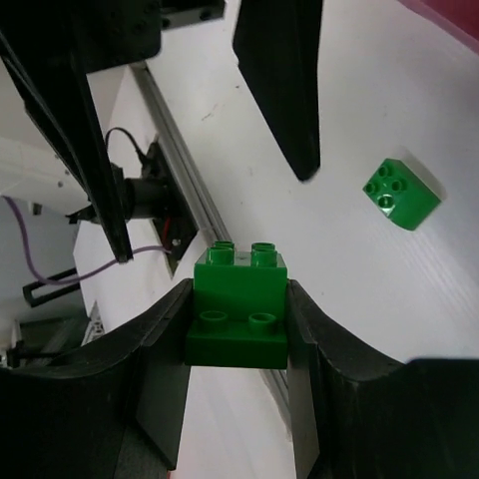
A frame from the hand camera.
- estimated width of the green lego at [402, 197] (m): 0.03
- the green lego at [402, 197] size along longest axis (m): 0.05
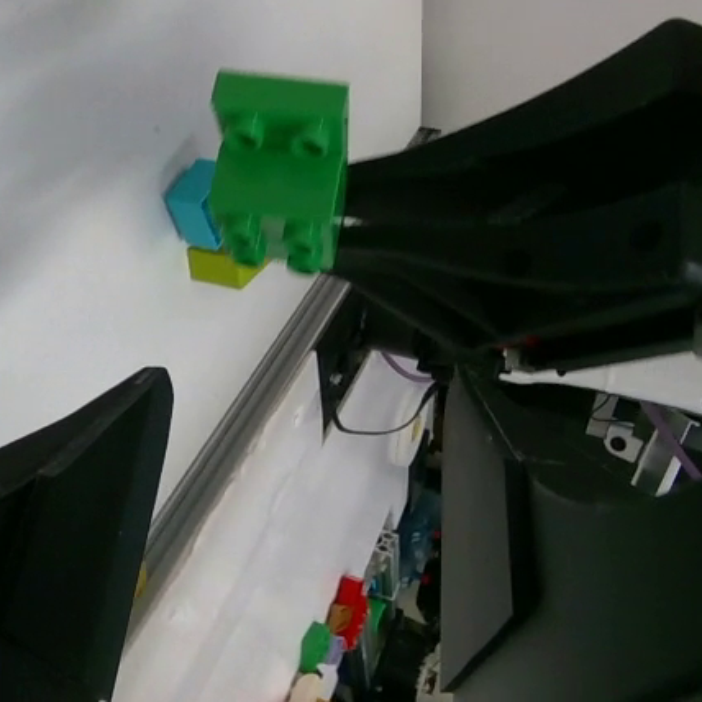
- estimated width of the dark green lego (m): 0.03
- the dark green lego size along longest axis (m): 0.05
